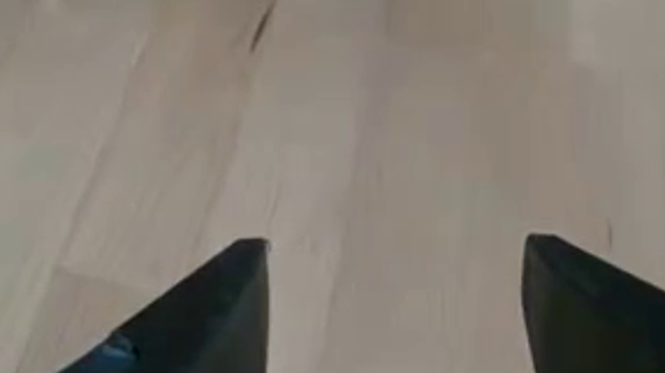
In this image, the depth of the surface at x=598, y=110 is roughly 34.9cm.
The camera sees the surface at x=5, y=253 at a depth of 24.7cm.
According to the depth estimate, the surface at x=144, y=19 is 30.2cm from the camera.
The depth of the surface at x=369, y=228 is 28.9cm.
